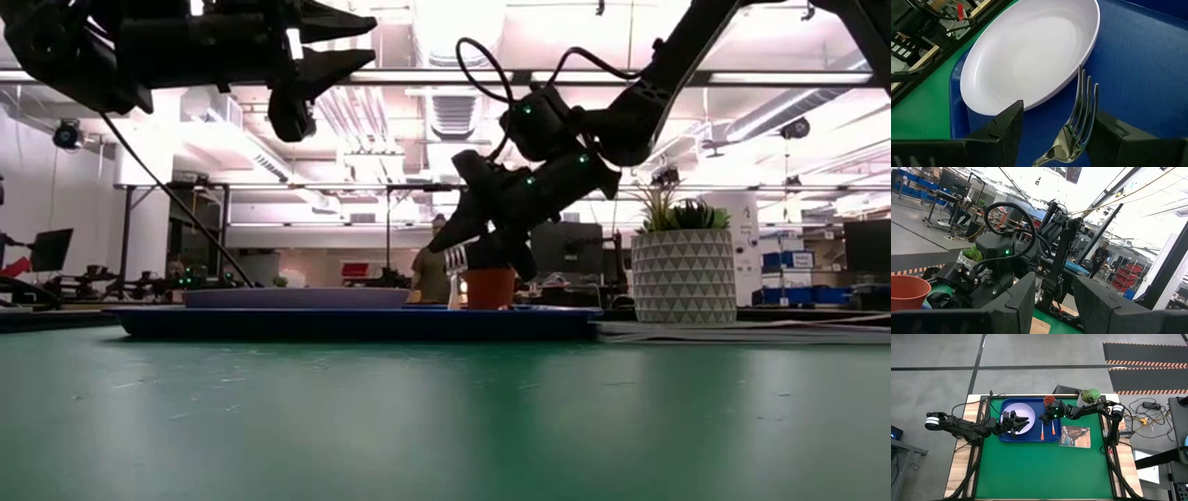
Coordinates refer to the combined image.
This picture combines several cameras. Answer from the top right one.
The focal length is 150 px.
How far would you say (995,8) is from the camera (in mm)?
414

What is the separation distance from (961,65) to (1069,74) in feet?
0.904

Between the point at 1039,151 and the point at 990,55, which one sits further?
the point at 990,55

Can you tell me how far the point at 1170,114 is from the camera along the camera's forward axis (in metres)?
0.130

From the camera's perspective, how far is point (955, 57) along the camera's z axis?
1.362 ft

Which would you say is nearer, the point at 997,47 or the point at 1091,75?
the point at 1091,75

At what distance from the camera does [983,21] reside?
1.384 ft

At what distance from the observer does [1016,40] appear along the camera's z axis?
29.4 centimetres

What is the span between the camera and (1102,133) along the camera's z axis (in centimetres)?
7.2

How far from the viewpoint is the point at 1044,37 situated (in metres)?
0.259

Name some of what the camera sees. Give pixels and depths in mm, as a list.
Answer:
- plate (1029, 51): 260 mm
- tray (1142, 69): 158 mm

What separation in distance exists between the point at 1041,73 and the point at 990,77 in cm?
10.3

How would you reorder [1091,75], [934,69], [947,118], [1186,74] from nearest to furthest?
1. [1186,74]
2. [1091,75]
3. [947,118]
4. [934,69]

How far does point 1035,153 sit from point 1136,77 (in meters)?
0.138

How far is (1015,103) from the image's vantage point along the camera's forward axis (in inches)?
3.84

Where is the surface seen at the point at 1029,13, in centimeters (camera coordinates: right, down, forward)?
(-1.7, -13.8, 30.3)

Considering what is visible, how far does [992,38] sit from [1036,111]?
0.200 meters

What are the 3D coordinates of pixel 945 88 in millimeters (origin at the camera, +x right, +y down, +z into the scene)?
(-222, 15, 358)
